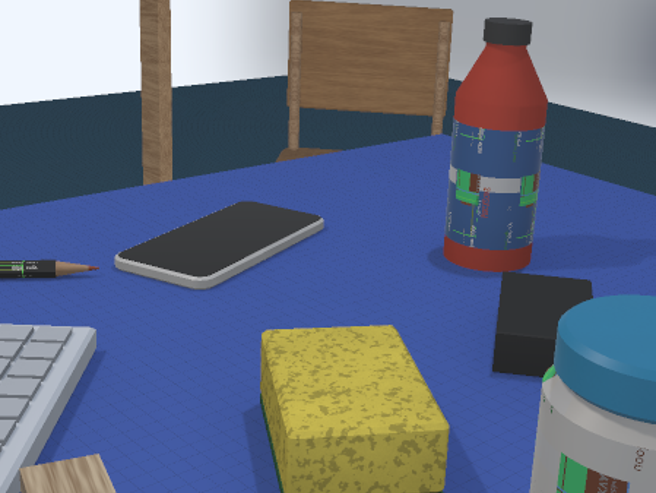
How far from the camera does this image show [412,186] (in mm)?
865

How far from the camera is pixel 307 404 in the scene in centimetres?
42.9

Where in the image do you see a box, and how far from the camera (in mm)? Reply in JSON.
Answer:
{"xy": [532, 319], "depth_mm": 555}

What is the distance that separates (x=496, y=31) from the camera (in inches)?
25.67

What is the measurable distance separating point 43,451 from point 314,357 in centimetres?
12.2

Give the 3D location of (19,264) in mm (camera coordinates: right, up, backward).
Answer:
(-182, -10, -642)

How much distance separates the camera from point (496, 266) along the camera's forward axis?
0.685 m

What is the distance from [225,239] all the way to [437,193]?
0.710 feet

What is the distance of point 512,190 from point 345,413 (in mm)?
288

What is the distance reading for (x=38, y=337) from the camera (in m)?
0.530

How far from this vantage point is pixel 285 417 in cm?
42.1

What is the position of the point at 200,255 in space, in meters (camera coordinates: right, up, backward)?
(-0.079, -0.005, -0.672)

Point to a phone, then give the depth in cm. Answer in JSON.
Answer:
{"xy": [219, 245], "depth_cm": 69.1}

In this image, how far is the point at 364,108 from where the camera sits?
2.805 metres

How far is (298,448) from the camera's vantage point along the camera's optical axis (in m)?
0.408

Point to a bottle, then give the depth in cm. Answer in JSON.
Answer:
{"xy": [496, 154], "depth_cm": 66.0}
